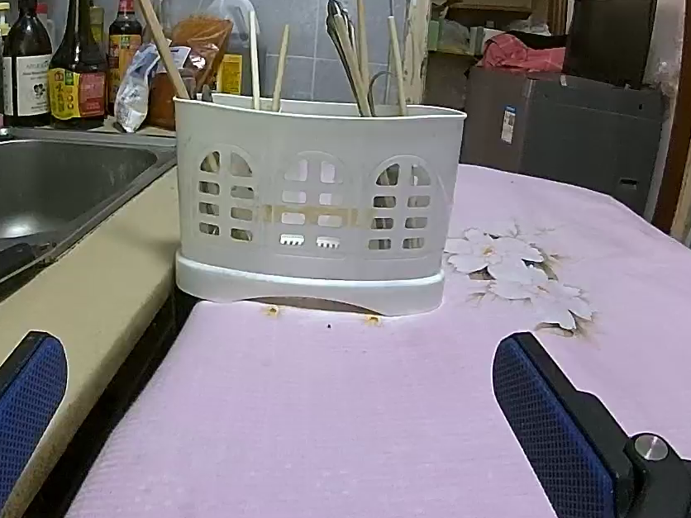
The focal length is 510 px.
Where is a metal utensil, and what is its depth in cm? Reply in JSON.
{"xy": [345, 47], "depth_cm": 32.1}
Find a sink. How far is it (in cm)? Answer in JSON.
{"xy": [16, 183], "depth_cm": 71.0}
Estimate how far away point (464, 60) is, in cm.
201.9
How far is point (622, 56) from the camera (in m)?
1.24
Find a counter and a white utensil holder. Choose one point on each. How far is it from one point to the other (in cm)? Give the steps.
Counter: pixel (74, 296), depth ≈ 30.0 cm
White utensil holder: pixel (318, 204), depth ≈ 30.0 cm
Difference across the image ≈ 16.4 cm
Depth difference = 30.0 - 30.0 = 0.0 cm
Total distance = √(difference across the image² + depth difference²) = √(16.4² + 0.0²) = 16.4 cm
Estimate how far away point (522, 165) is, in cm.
122.9
